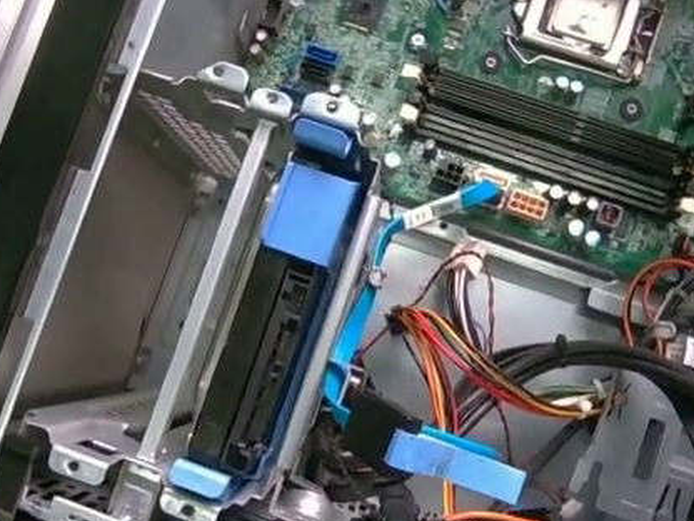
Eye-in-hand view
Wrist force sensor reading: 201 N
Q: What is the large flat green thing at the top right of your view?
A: A circuit board
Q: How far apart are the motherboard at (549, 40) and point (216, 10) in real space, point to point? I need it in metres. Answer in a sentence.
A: Measured point to point, the motherboard at (549, 40) and point (216, 10) are 0.168 metres apart.
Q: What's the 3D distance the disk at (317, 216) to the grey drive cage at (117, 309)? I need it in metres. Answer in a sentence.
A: Measured point to point, the disk at (317, 216) and the grey drive cage at (117, 309) are 0.143 metres apart.
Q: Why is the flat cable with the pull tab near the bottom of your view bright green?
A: That flat cable is blue, not green.
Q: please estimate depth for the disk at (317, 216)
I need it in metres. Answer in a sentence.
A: The camera is separated from the disk at (317, 216) by 0.198 metres.
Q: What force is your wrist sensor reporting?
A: 201 N
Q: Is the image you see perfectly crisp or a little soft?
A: A little soft
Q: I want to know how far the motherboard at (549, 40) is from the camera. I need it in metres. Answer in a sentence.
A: In camera coordinates, the motherboard at (549, 40) has a depth of 0.344 metres.
